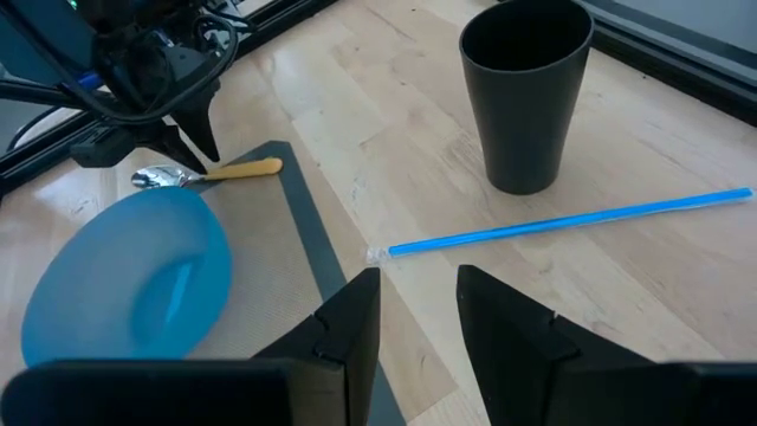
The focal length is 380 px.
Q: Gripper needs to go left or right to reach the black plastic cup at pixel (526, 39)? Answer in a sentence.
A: Relative to my fingers, the black plastic cup at pixel (526, 39) is on my right.
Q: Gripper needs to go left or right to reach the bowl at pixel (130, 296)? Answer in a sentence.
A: Relative to my fingers, the bowl at pixel (130, 296) is on my left.
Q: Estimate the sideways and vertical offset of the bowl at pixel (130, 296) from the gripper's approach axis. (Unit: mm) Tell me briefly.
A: You'd move 243 mm left and 139 mm down.
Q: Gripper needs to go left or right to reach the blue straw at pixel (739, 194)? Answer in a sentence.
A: Relative to my fingers, the blue straw at pixel (739, 194) is on my right.
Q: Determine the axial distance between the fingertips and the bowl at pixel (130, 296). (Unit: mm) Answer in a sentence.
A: The along-axis distance from the fingertips to the bowl at pixel (130, 296) works out to 208 mm.
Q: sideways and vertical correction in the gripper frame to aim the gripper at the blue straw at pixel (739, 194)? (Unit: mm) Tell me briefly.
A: It's 237 mm right and 23 mm down.
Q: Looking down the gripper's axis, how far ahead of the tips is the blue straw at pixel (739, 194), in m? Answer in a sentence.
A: Moving straight along its axis, the tool tip reaches the level of the blue straw at pixel (739, 194) after 0.155 m.
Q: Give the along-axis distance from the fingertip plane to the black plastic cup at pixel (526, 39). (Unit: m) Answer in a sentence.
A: Depth-wise, along the approach, the black plastic cup at pixel (526, 39) lies in front of the fingers by 0.196 m.
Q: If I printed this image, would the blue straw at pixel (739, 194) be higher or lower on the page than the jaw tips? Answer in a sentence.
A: The blue straw at pixel (739, 194) is higher in the image.
